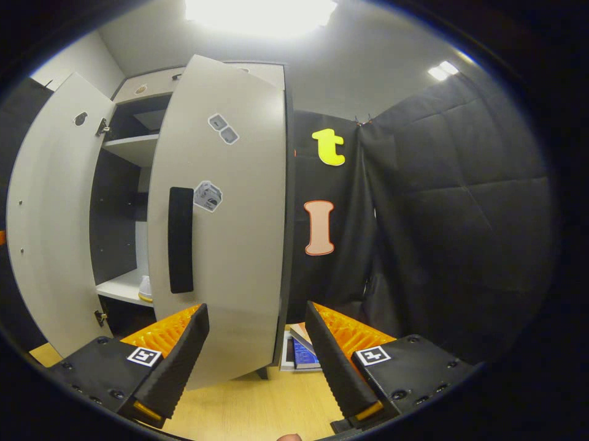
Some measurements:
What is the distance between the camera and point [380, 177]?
104.0cm

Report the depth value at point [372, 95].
110.2cm

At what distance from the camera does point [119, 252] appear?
42.4cm

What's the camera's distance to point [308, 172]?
110.7cm

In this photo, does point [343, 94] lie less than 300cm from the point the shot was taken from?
Yes

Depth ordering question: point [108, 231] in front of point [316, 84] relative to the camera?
Yes

